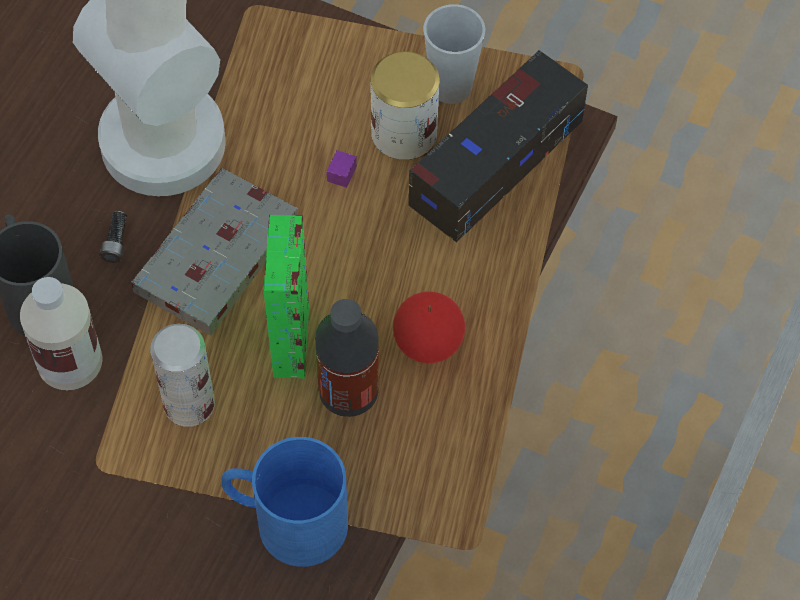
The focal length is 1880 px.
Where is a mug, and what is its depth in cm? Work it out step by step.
Pixel: (297, 494)
Edges: (259, 527), (344, 470)
Apparent span = √((344 − 259)² + (527 − 470)²) = 102 px
Physical span ≈ 9.8 cm
Depth = focal length × physical span / apparent span = 1880 × 9.8 / 102 = 180.6 cm
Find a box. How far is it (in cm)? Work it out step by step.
Pixel: (497, 145)
Edges: (423, 215), (571, 73)
Apparent span = √((571 − 423)² + (215 − 73)²) = 205 px
Physical span ≈ 22.7 cm
Depth = focal length × physical span / apparent span = 1880 × 22.7 / 205 = 208.2 cm
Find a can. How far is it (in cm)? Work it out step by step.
Pixel: (404, 105)
Edges: (405, 51), (405, 159)
Apparent span = 159 − 51 = 108 px
Physical span ≈ 12.4 cm
Depth = focal length × physical span / apparent span = 1880 × 12.4 / 108 = 215.9 cm
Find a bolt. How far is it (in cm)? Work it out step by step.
Pixel: (114, 239)
Edges: (109, 261), (120, 211)
Apparent span = √((120 − 109)² + (261 − 211)²) = 51 px
Physical span ≈ 5.6 cm
Depth = focal length × physical span / apparent span = 1880 × 5.6 / 51 = 206.4 cm
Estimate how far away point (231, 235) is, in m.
2.023
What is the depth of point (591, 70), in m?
2.994
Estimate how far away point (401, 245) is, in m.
2.046
